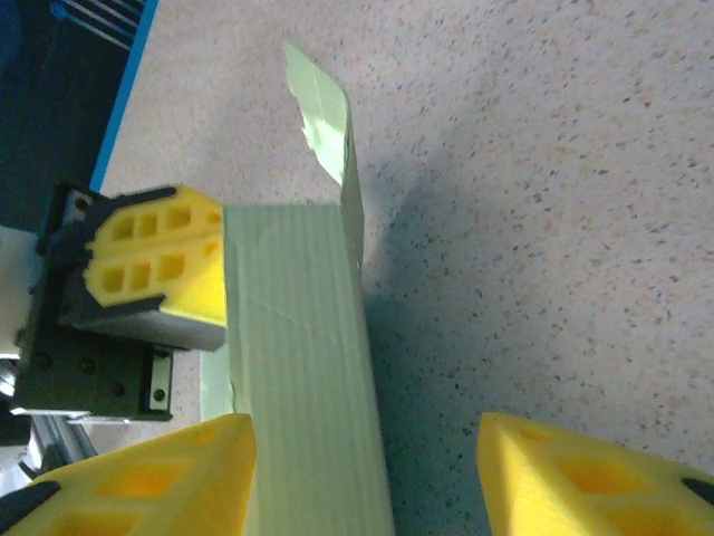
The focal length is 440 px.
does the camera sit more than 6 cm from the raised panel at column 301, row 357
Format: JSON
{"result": true}
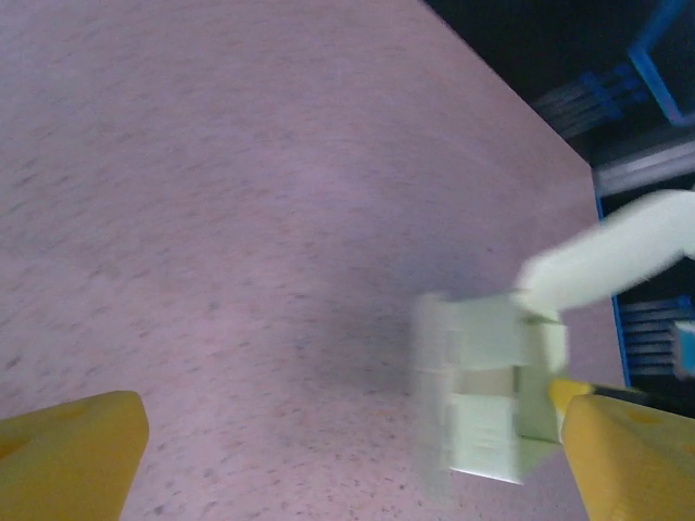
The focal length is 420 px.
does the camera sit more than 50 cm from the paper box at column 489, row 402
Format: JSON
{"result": false}
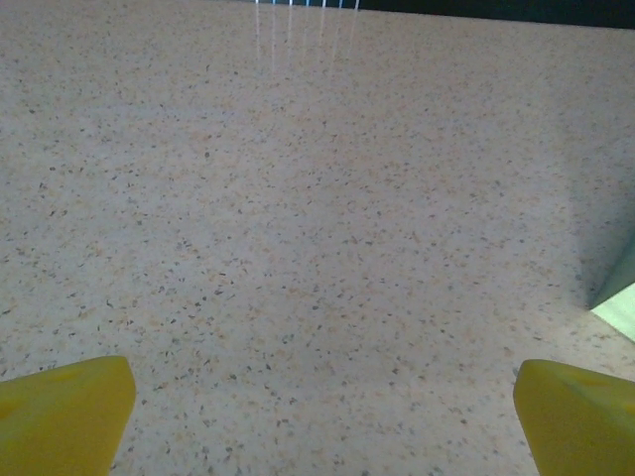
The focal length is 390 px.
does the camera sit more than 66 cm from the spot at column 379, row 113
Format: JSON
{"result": false}
